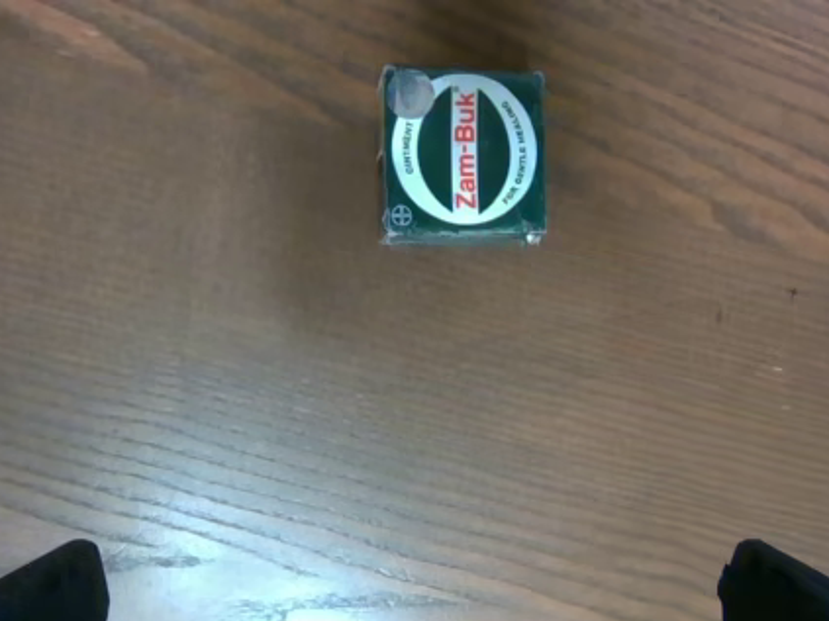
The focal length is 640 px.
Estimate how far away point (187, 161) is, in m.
0.250
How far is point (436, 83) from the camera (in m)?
0.236
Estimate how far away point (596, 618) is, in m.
0.281
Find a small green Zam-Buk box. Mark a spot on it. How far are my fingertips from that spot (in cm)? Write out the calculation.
Where the fingertips would meet: pixel (405, 580), depth ≈ 9.5 cm
Small green Zam-Buk box: pixel (465, 116), depth ≈ 23.9 cm
Ahead = object depth − fingertip depth = 23.9 − 9.5 = 14.4 cm
Right of the fingertips ≈ 2.1 cm
Down from the fingertips ≈ -12.3 cm
Distance = √(ahead² + right² + down²) = √(14.4² + 2.1² + (-12.3)²) = 19.1 cm
